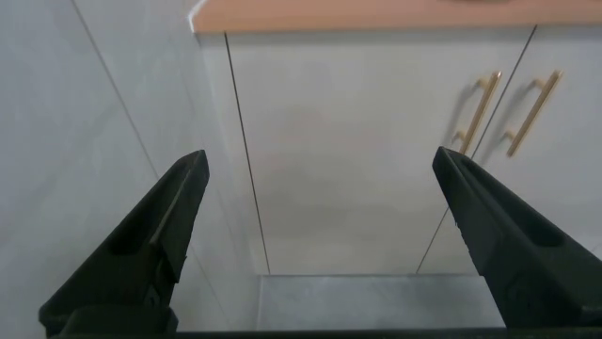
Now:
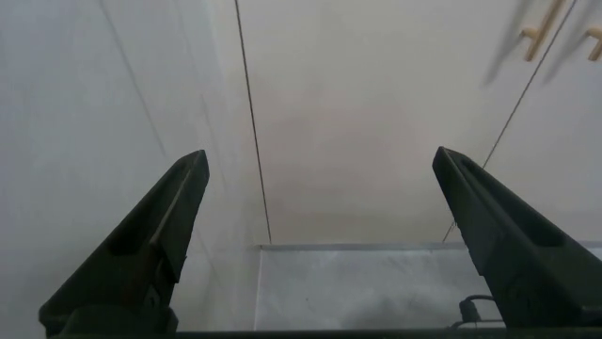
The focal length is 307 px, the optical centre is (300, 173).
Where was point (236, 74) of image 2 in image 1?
[238, 156]
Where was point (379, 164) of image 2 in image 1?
[357, 216]
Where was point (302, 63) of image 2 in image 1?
[290, 150]
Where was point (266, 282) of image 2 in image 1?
[266, 305]
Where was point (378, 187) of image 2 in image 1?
[358, 233]
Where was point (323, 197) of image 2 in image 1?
[312, 240]
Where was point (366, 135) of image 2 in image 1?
[344, 196]
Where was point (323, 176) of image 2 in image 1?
[311, 225]
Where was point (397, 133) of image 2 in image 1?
[369, 195]
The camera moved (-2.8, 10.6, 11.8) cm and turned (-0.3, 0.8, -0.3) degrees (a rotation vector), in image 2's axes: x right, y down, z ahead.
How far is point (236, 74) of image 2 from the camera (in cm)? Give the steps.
In image 1: (238, 156)
Lens distortion: small
Without the rotation = (238, 156) rotated by (0.3, -0.8, 0.3) degrees = (234, 154)
Parallax in y = 154 − 74 = 80 px
Pixels from centre = 154 − 173 = -19 px
Depth = (focal length × move down − pixels from centre × move ahead) / parallax = (307 × 10.6 − (-19) × 11.8) / 80 = (3254.2 − (-224.2)) / 80 = 3478.4 / 80 = 43.5 cm
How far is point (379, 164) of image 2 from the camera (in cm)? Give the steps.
In image 1: (357, 216)
Lens distortion: small
Without the rotation = (357, 216) rotated by (0.3, -0.8, 0.3) degrees = (352, 215)
Parallax in y = 215 − 164 = 51 px
Pixels from centre = 215 − 173 = 42 px
Depth = (focal length × move down − pixels from centre × move ahead) / parallax = (307 × 10.6 − 42 × 11.8) / 51 = (3254.2 − 495.6) / 51 = 2758.6 / 51 = 54.1 cm
